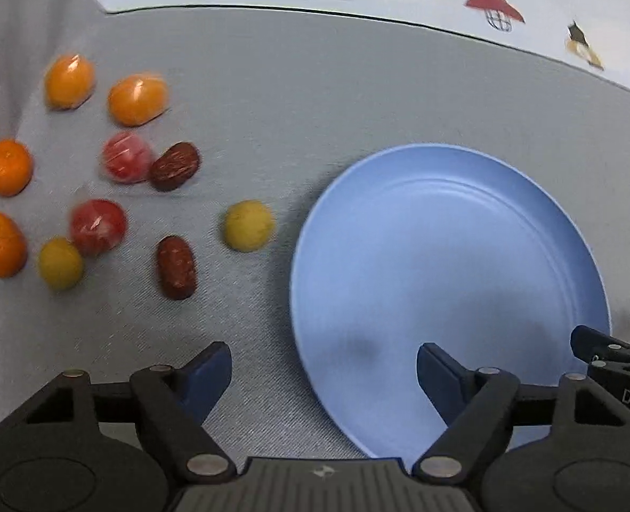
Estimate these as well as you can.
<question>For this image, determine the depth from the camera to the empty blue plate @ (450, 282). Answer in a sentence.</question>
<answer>Looking through the camera, the empty blue plate @ (450, 282) is about 220 millimeters away.</answer>
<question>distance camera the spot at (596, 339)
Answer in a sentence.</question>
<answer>The spot at (596, 339) appears at a camera distance of 170 millimeters.</answer>
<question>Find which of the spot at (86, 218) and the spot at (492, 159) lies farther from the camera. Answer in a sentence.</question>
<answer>As for the spot at (86, 218) and the spot at (492, 159), the farther away is the spot at (492, 159).</answer>
